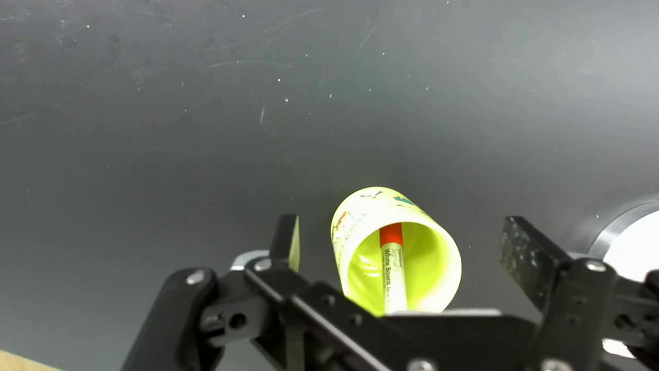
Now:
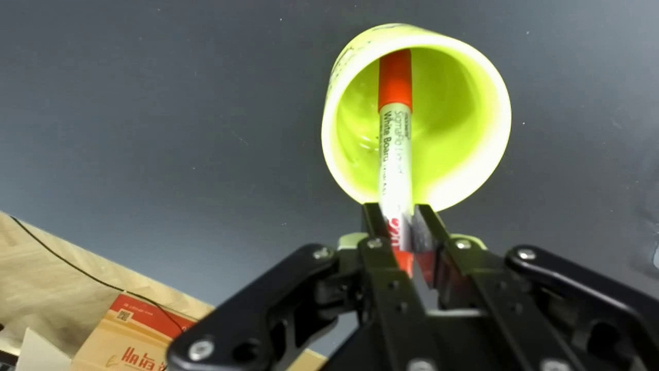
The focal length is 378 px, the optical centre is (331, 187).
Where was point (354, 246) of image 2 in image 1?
on the gripper
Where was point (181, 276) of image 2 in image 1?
out of view
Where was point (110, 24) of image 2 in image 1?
[168, 214]
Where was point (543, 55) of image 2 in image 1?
[473, 201]
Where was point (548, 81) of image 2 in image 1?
[480, 217]
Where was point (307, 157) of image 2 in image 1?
hidden
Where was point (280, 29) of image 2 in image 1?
[292, 204]
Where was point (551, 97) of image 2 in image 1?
[485, 227]
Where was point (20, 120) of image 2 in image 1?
[86, 290]
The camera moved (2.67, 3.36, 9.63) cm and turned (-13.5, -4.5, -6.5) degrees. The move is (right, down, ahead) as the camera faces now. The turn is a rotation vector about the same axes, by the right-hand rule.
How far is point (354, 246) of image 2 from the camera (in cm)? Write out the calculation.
Same point in image 1: it moves with the camera, so can't triangulate
Depth: about 13.7 cm
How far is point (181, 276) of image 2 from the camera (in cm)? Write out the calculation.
Same point in image 1: out of view, so can't triangulate
Depth: about 34.2 cm
